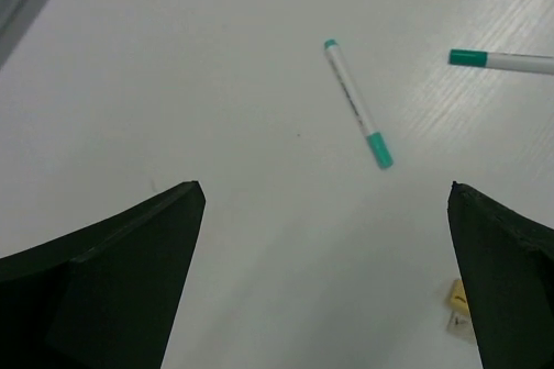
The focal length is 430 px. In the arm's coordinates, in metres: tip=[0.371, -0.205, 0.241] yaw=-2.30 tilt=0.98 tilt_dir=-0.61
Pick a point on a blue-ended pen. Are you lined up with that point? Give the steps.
Blue-ended pen: pixel (332, 52)
Where the gripper would land if lowered vertically: (378, 187)
Offset right in the picture ≈ -0.037 m
Offset up in the picture ≈ 0.119 m
Picture right, in the arm's axes = (cos(yaw), sin(yaw)) = (cos(-2.30), sin(-2.30)) = (-0.666, -0.746)
Picture up, in the arm's axes = (-sin(yaw), cos(yaw)) = (0.746, -0.666)
Move = offset right · picture right + offset up · picture up = -0.037 · (-0.666, -0.746) + 0.119 · (0.746, -0.666) = (0.113, -0.052) m
Target = tip + move = (0.371, -0.205) + (0.113, -0.052) = (0.484, -0.257) m
Length of the move = √(0.113² + (-0.052)²) = 0.124 m
Lined up (within 0.02 m)? 0.124 ≥ 0.02, so no
